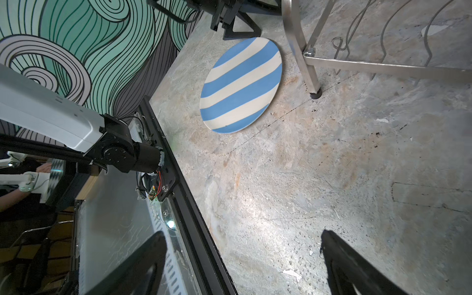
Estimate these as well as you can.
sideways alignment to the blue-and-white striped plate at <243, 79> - Right: 0.6 cm
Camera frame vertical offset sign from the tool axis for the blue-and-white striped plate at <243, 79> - Up
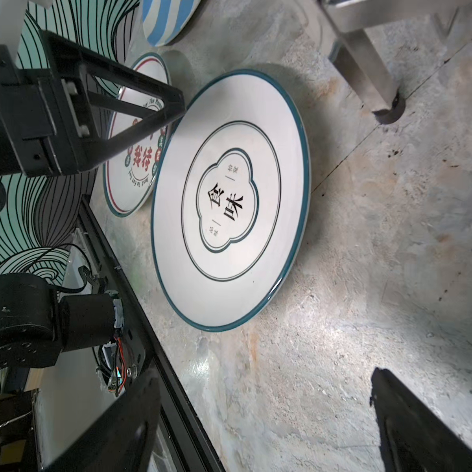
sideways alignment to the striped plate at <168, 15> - Left: 12.3 cm
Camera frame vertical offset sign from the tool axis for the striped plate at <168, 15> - Up
